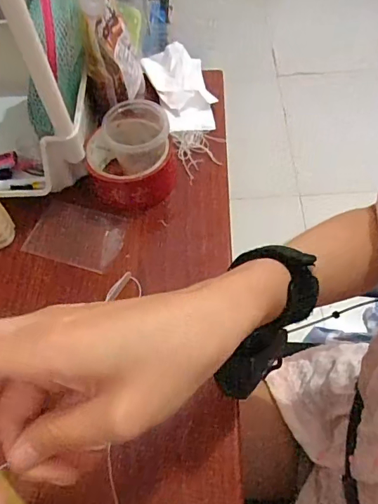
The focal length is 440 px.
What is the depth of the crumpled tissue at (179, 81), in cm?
52.7
